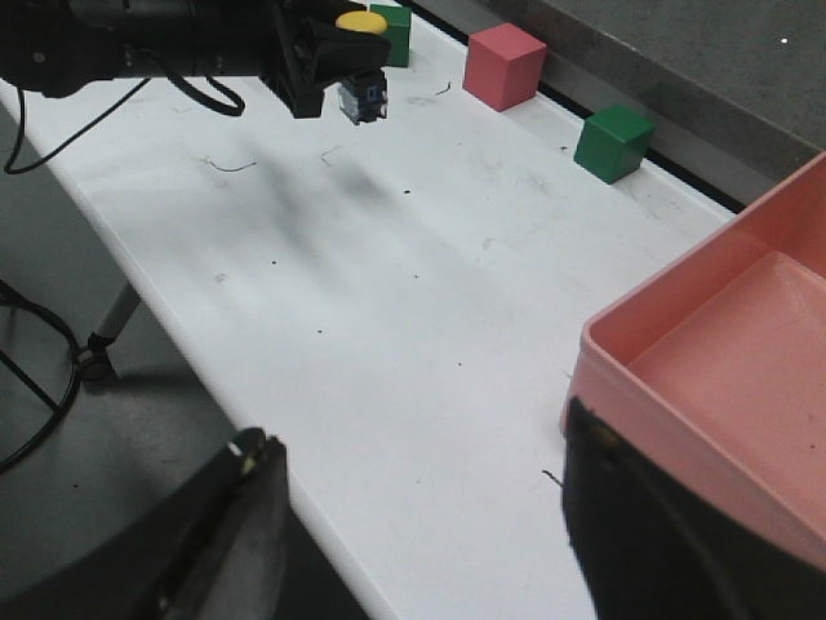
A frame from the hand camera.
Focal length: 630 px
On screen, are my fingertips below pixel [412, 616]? No.
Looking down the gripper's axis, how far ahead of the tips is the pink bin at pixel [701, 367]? 33.4 centimetres forward.
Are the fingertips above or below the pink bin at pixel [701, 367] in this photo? Below.
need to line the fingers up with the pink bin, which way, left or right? right
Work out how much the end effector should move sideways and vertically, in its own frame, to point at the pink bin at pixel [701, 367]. 21.4 centimetres right; 14.8 centimetres down.
